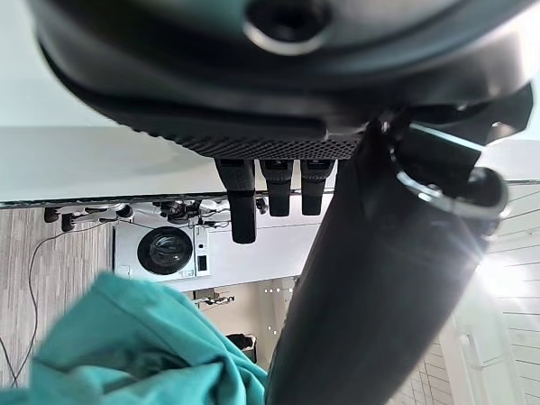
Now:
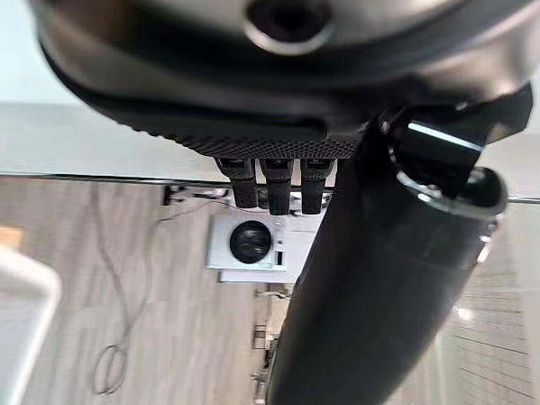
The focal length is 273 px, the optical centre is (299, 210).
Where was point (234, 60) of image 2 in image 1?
on the gripper
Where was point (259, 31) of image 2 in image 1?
on the gripper
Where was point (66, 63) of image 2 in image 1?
on the gripper
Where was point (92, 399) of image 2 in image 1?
out of view
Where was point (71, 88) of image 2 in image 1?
on the gripper
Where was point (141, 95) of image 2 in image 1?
on the gripper
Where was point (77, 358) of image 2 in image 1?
out of view
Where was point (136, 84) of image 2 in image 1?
on the gripper
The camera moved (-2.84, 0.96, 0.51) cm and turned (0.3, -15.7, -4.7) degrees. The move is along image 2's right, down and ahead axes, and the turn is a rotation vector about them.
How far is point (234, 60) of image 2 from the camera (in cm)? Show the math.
Match in image 1: it moves with the camera, so can't triangulate
Depth ≈ 4.9 cm
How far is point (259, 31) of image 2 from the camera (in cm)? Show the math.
Match in image 1: it moves with the camera, so can't triangulate
Depth ≈ 4.5 cm
